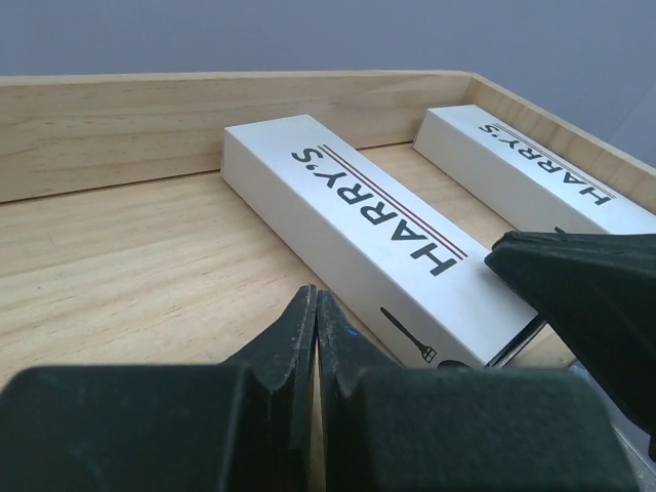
Note to self: check how much farther the spot at <495, 145> is from the camera than the spot at <170, 212>.
My estimate is 6.5cm.
Could you tell me how far apart the spot at <32, 449> and the spot at <170, 212> really are?
roughly 18.1cm
Give me the depth of the spot at <490, 43>.
Somewhere near 49.5cm.
